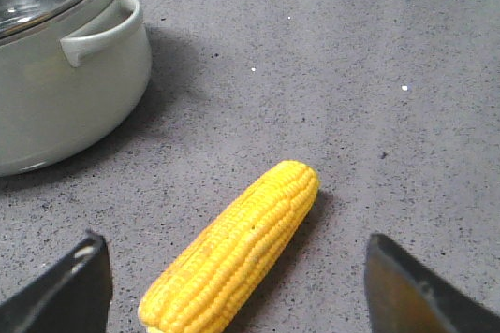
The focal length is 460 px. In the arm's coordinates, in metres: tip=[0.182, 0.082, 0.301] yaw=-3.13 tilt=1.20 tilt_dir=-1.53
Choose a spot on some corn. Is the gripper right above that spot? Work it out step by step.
Corn: pixel (188, 307)
Spot straight below the gripper: below the image
Error right in the image ≈ -0.039 m
Error up in the image ≈ 0.062 m
Image right, in the arm's axes = (cos(yaw), sin(yaw)) = (cos(-3.13), sin(-3.13)) = (-1.000, -0.012)
Image up, in the arm's axes = (-sin(yaw), cos(yaw)) = (0.012, -1.000)
Move = error right × image right + error up × image up = -0.039 × (-1.000, -0.012) + 0.062 × (0.012, -1.000) = (0.040, -0.062) m
New position = tip + move = (0.182, 0.082) + (0.040, -0.062) = (0.222, 0.020) m
Length of the move = √(0.040² + (-0.062)²) = 0.074 m
Lined up (within 0.02 m)? 0.074 ≥ 0.02, so no
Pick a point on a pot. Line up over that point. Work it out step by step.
Pot: pixel (44, 56)
Spot straight below the gripper: below the image
Error right in the image ≈ -0.142 m
Error up in the image ≈ 0.226 m
Image right, in the arm's axes = (cos(yaw), sin(yaw)) = (cos(-3.13), sin(-3.13)) = (-1.000, -0.012)
Image up, in the arm's axes = (-sin(yaw), cos(yaw)) = (0.012, -1.000)
Move = error right × image right + error up × image up = -0.142 × (-1.000, -0.012) + 0.226 × (0.012, -1.000) = (0.145, -0.224) m
New position = tip + move = (0.182, 0.082) + (0.145, -0.224) = (0.327, -0.142) m
Length of the move = √(0.145² + (-0.224)²) = 0.267 m
Already lined up (within 0.02 m)? 0.267 ≥ 0.02, so no
